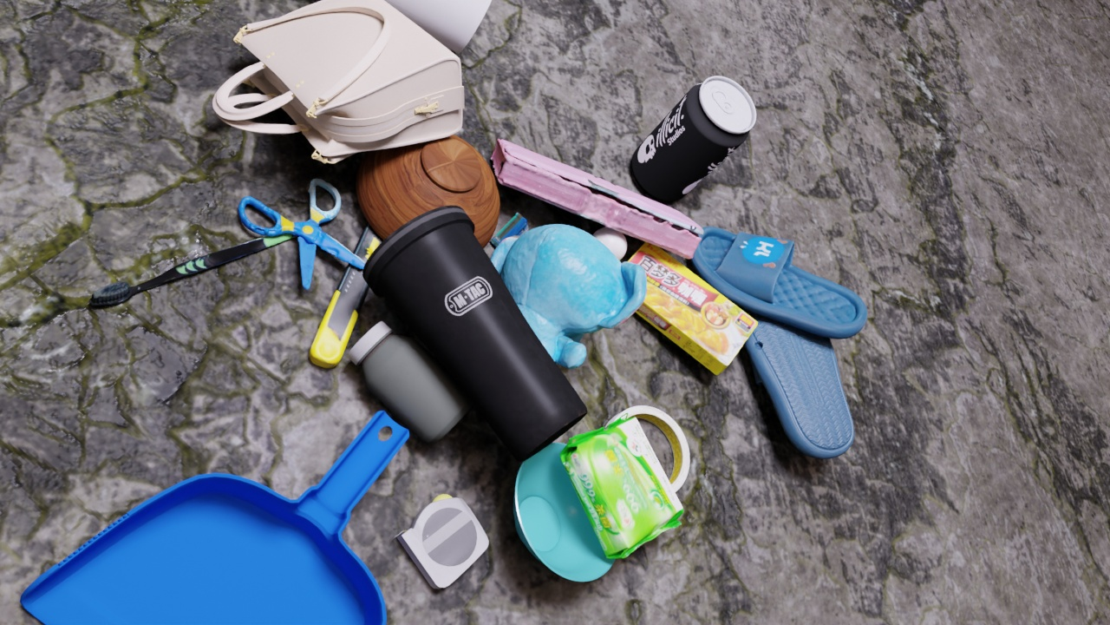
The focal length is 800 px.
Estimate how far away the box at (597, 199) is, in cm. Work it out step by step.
Edge pixels: (491, 156), (700, 241)
True size across the line of sight ~ 24.1 cm
Apparent size = sqrt((700 - 491)**2 + (241 - 156)**2) = 226 px
Distance from the camera = focal length * true size / apparent size = 800 * 24.1 / 226 = 85.3 cm
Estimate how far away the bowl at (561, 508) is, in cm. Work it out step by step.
Edge pixels: (531, 456), (584, 582)
True size across the line of sight ~ 12.1 cm
Apparent size = sqrt((584 - 531)**2 + (582 - 456)**2) = 137 px
Distance from the camera = focal length * true size / apparent size = 800 * 12.1 / 137 = 70.7 cm
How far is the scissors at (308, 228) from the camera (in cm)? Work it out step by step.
Edge pixels: (318, 178), (352, 267)
True size across the line of sight ~ 8.7 cm
Apparent size = sqrt((352 - 318)**2 + (267 - 178)**2) = 95 px
Distance from the camera = focal length * true size / apparent size = 800 * 8.7 / 95 = 73.3 cm
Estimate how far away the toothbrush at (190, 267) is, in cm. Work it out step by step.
Edge pixels: (88, 303), (291, 235)
True size across the line of sight ~ 18.5 cm
Apparent size = sqrt((291 - 88)**2 + (303 - 235)**2) = 214 px
Distance from the camera = focal length * true size / apparent size = 800 * 18.5 / 214 = 69.2 cm
